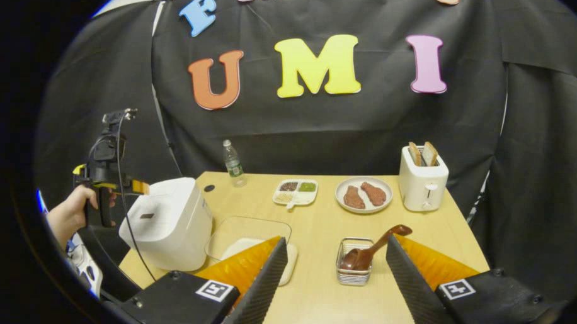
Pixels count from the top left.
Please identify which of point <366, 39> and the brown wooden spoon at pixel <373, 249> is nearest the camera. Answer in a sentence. Of point <366, 39> and the brown wooden spoon at pixel <373, 249>, the shallower in depth is the brown wooden spoon at pixel <373, 249>.
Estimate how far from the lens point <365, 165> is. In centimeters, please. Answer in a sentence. Point <365, 165> has a depth from the camera of 87.2 cm.
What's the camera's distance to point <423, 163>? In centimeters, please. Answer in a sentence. The camera is separated from point <423, 163> by 52.4 cm.
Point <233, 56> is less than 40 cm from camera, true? no
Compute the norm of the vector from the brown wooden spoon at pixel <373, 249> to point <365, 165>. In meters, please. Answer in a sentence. As the crow flies, the brown wooden spoon at pixel <373, 249> to point <365, 165> is 0.587 m.
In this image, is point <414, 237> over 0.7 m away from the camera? no
